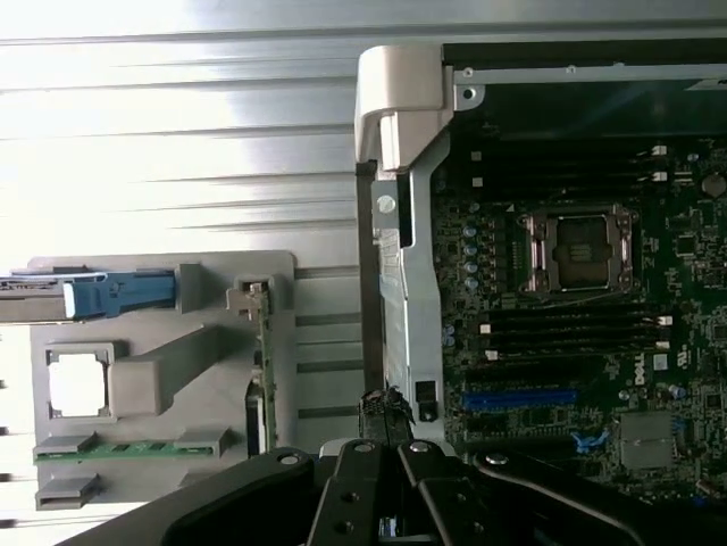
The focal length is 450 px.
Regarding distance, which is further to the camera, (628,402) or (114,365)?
(628,402)

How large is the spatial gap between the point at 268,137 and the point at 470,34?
0.189 metres

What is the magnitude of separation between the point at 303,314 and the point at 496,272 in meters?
0.162

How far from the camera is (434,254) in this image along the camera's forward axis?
0.360 meters

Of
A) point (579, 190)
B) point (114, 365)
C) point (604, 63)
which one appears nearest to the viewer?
point (604, 63)

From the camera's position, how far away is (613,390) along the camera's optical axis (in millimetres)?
371

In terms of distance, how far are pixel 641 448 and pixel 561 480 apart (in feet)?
1.142

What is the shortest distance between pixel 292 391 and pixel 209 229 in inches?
6.03

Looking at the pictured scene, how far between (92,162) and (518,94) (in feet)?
1.100

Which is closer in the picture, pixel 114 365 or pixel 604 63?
pixel 604 63

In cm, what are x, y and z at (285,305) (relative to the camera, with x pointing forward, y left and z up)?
(37.3, 6.4, -2.3)

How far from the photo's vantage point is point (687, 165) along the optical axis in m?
0.366

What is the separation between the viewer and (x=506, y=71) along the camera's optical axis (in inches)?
8.22

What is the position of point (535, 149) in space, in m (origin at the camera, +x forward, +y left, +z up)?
(0.358, -0.139, 0.103)

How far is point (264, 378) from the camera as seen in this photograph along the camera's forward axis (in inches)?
11.62

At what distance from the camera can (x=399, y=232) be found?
22.6 centimetres

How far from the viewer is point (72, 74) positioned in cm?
36.6

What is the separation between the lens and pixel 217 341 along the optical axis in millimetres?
367

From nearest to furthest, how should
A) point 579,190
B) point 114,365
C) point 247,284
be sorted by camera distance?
point 114,365 → point 247,284 → point 579,190

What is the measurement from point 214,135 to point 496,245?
0.248 meters

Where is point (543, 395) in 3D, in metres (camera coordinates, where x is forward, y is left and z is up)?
(0.364, -0.148, -0.096)

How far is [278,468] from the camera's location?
0.320 feet
